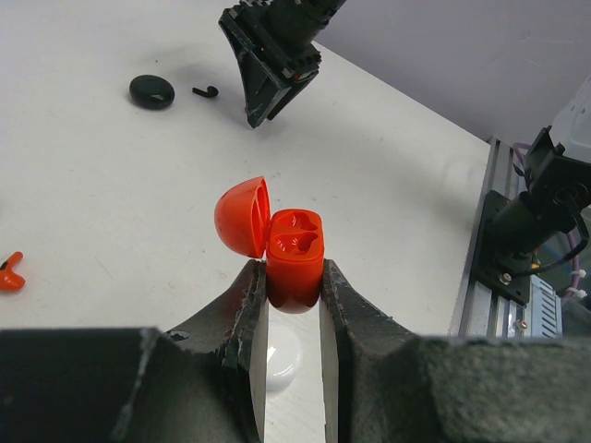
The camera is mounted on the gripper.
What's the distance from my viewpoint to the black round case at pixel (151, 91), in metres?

Around 0.405 m.

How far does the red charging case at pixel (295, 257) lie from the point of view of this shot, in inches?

Around 4.8 in.

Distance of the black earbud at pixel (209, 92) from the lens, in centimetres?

Around 46.3 cm.

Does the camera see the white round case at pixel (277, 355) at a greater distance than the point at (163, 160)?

No.

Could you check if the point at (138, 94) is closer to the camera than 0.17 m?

No.

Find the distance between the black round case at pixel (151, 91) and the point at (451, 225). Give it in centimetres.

Around 39.4 cm.

